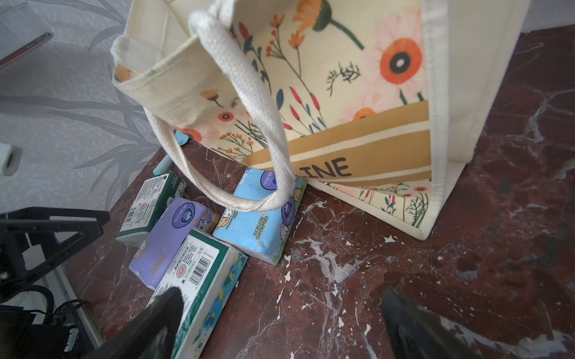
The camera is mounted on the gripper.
<question>Estimate the true distance between the spot at (x=125, y=249) and the bag handle at (x=249, y=92).</question>
<answer>The estimated distance from the bag handle at (x=249, y=92) to the spot at (x=125, y=249) is 0.528 m.</answer>
<question>Compute the depth of the bag handle at (x=249, y=92) in camera coordinates.</question>
<answer>The bag handle at (x=249, y=92) sits 0.106 m from the camera.</answer>
<question>Camera-to-spot at (x=119, y=126) range?</question>
<answer>The distance between the lens and the spot at (x=119, y=126) is 0.646 m.</answer>
<question>Is the spot at (x=345, y=24) nearer to the camera than the spot at (x=227, y=133), or the other way round?</question>
<answer>Looking at the spot at (x=227, y=133) and the spot at (x=345, y=24), the camera sits closer to the spot at (x=345, y=24).</answer>
<question>Which of the spot at (x=202, y=249) and the spot at (x=472, y=232) is the camera farther from?</question>
<answer>Between the spot at (x=472, y=232) and the spot at (x=202, y=249), the one that lies farther from the camera is the spot at (x=202, y=249).</answer>
<question>how far the spot at (x=202, y=249) from the spot at (x=119, y=126)</question>
<answer>The distance from the spot at (x=202, y=249) to the spot at (x=119, y=126) is 0.591 m.</answer>
<question>Let me know the depth of the spot at (x=125, y=249).</question>
<answer>The camera sees the spot at (x=125, y=249) at a depth of 0.463 m.</answer>
